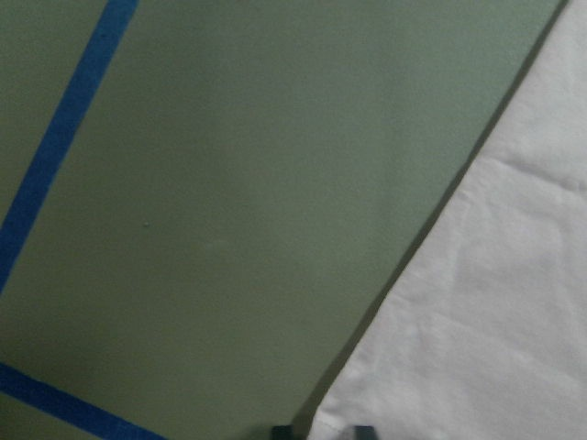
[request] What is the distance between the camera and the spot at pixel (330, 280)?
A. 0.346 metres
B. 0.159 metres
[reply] B. 0.159 metres
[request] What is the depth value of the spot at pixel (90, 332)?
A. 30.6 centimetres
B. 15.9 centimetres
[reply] B. 15.9 centimetres
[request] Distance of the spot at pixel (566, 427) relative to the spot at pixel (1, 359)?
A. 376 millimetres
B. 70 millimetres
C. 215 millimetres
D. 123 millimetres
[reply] C. 215 millimetres
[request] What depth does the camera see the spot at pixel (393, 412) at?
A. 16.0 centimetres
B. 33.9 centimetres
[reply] A. 16.0 centimetres
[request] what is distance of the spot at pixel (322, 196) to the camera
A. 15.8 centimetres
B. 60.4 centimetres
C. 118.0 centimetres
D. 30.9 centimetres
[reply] A. 15.8 centimetres
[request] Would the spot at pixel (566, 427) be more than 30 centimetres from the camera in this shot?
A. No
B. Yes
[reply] A. No
